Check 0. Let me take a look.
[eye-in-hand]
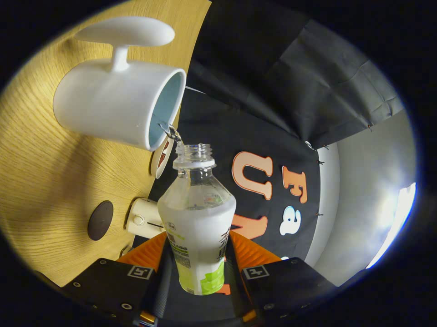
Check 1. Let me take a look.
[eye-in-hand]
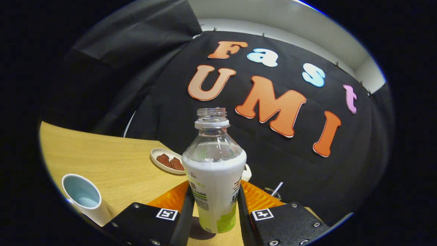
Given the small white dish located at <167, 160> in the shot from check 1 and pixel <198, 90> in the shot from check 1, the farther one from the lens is pixel <198, 90> in the shot from check 1.
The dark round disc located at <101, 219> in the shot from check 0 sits 18.4 centimeters from the camera.
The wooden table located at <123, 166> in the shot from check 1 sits 27.7 centimeters from the camera.
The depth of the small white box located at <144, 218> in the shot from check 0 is 32.6 centimeters.
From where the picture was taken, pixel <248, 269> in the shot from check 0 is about 6.4 centimeters away.
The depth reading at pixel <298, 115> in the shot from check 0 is 92.8 centimeters.
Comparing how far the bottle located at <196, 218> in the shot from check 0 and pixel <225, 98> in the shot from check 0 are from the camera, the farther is pixel <225, 98> in the shot from check 0.
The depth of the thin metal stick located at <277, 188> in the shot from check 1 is 37.8 centimeters.
